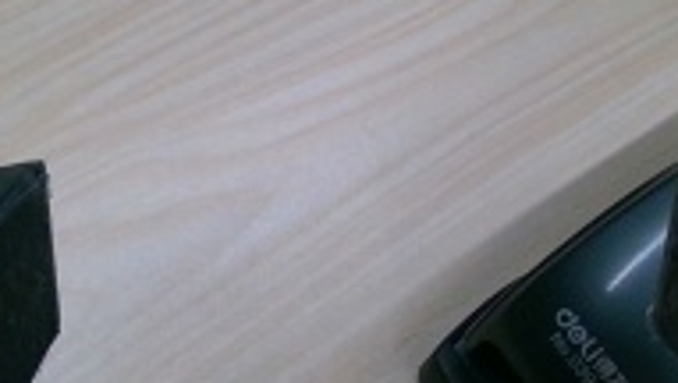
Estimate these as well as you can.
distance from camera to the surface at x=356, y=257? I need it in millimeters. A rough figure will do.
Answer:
It's 220 millimeters away.
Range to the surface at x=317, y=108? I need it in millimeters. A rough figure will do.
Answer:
That's 244 millimeters.
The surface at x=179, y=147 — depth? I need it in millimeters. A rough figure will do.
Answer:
231 millimeters.
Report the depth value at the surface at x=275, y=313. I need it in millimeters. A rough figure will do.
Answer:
Somewhere near 209 millimeters.
